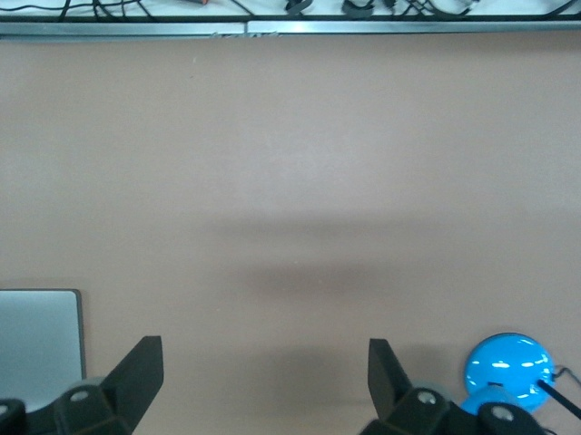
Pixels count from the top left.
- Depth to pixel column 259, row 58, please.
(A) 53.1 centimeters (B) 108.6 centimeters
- (A) 53.1 centimeters
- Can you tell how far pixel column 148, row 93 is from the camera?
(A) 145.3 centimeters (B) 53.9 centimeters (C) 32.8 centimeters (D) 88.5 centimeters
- (B) 53.9 centimeters
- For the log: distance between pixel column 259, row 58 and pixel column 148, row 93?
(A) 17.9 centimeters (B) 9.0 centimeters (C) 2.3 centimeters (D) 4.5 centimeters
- (A) 17.9 centimeters
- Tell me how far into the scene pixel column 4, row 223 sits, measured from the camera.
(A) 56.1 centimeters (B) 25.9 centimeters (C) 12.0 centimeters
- (A) 56.1 centimeters
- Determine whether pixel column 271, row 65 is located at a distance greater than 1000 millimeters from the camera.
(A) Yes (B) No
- (B) No
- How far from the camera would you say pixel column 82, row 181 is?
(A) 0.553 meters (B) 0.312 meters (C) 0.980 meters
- (A) 0.553 meters
